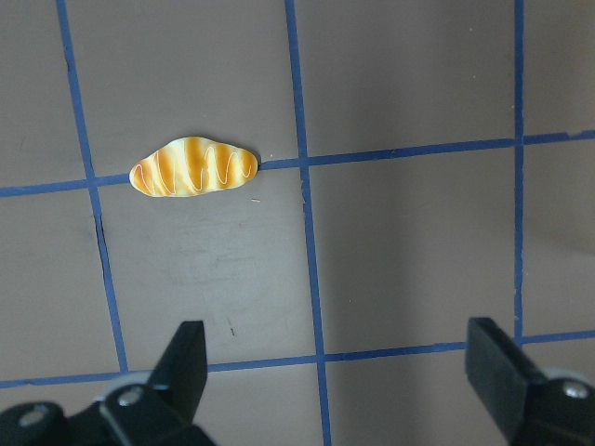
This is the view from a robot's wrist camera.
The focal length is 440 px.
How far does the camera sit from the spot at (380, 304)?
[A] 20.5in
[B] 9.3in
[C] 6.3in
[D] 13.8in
[A] 20.5in

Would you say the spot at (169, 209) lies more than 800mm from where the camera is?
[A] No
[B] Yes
[A] No

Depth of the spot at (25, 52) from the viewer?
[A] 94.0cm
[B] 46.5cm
[B] 46.5cm

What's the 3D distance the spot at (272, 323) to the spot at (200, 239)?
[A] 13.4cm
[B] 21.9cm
[A] 13.4cm

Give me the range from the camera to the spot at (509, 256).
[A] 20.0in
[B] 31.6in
[A] 20.0in

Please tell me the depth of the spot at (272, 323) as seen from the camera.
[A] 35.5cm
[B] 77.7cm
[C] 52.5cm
[C] 52.5cm

